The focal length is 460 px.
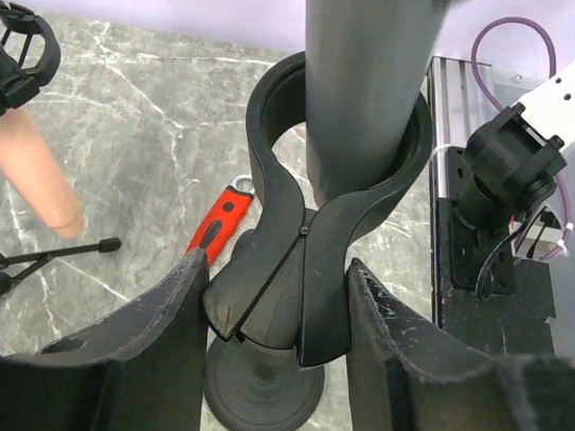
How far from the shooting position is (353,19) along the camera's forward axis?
9.5 centimetres

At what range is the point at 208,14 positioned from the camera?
69.8cm

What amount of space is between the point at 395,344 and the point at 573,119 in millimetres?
394

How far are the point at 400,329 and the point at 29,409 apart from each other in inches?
2.46

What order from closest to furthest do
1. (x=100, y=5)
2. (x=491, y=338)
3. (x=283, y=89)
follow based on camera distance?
(x=283, y=89) → (x=491, y=338) → (x=100, y=5)

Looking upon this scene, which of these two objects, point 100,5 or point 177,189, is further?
point 100,5

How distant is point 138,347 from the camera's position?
7.8 cm

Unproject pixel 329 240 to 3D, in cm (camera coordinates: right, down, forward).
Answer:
(1.2, 0.7, 12.6)

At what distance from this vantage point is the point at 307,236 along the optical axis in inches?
4.95

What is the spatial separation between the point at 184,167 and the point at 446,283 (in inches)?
12.81

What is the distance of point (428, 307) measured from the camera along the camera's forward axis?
0.471 meters

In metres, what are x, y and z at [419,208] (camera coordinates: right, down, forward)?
(0.158, -0.009, 0.541)

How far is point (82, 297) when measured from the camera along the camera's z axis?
1.489ft

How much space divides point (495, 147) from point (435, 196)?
0.455 feet

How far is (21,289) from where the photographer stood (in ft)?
1.488

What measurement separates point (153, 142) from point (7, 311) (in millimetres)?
242

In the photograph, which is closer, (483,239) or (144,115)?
(483,239)

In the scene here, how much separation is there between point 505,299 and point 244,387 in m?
0.286

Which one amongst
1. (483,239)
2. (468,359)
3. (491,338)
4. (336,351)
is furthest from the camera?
(483,239)

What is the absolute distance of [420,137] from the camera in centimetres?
14.0

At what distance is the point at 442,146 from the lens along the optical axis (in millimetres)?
590

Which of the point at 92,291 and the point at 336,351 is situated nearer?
the point at 336,351

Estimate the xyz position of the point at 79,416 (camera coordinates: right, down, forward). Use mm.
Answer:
(-25, 24, 56)
